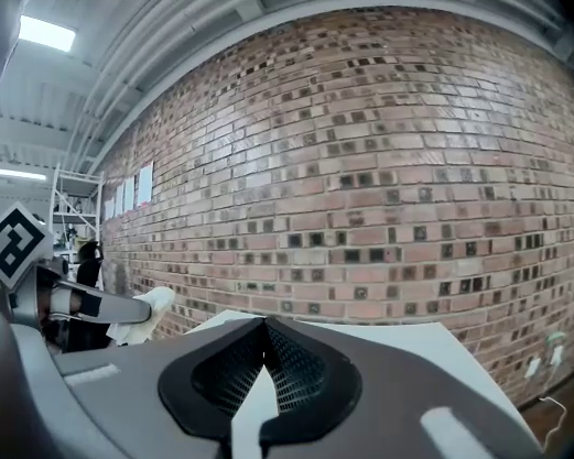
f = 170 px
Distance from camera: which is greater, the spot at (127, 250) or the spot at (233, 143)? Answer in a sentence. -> It's the spot at (127, 250).
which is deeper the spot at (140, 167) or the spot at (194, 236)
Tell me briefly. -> Probably the spot at (140, 167).
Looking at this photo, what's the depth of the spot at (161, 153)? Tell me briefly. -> Estimated at 34.4 inches.
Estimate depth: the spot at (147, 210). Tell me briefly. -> Depth: 35.0 inches.
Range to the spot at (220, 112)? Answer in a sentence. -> The camera is 28.4 inches from the spot at (220, 112).
